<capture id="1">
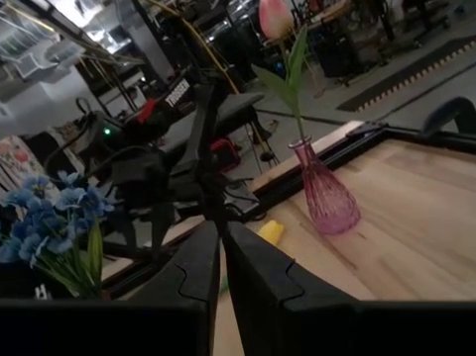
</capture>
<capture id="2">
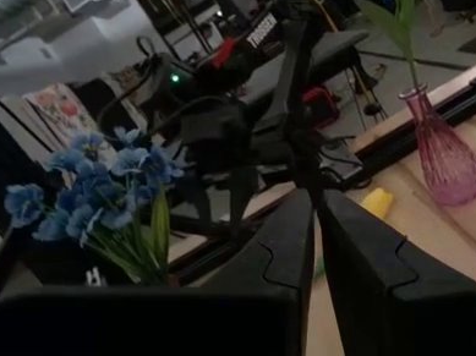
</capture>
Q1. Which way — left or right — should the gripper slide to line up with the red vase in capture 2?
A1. Right.

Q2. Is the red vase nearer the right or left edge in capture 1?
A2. Right.

